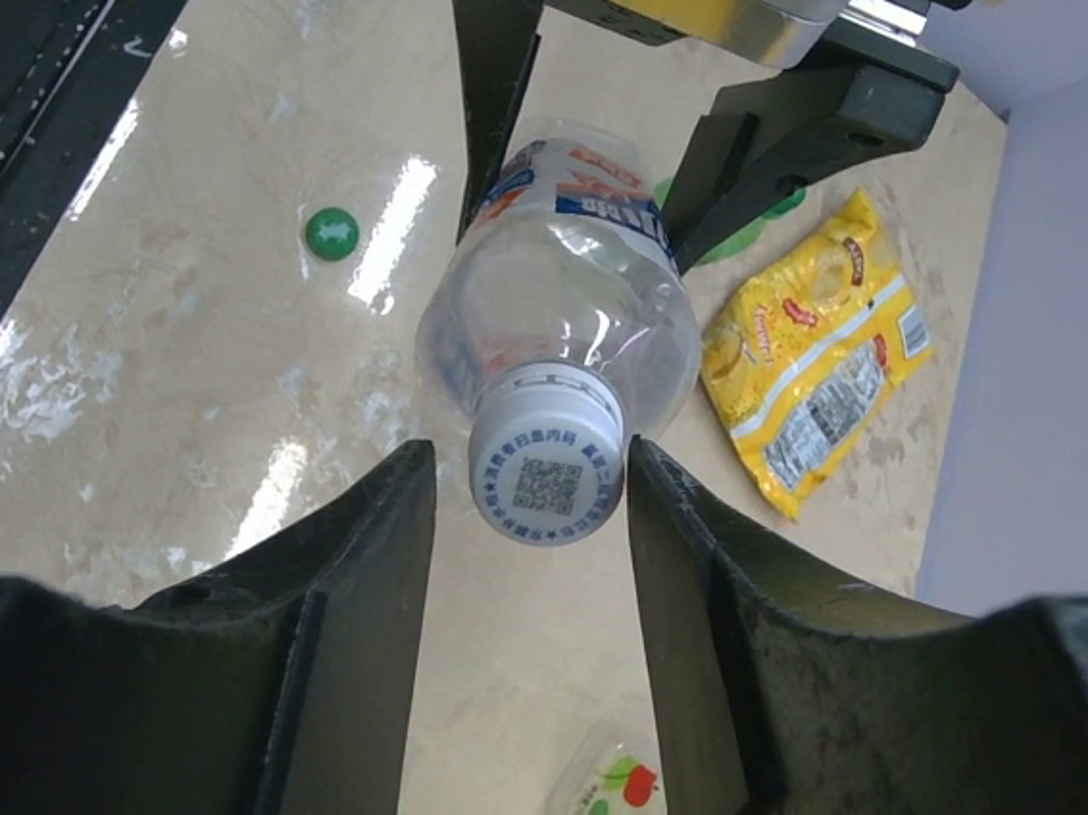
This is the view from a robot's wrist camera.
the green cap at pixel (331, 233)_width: 3.1 cm
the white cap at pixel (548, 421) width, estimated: 2.8 cm
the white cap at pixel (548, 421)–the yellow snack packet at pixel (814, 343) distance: 51.7 cm
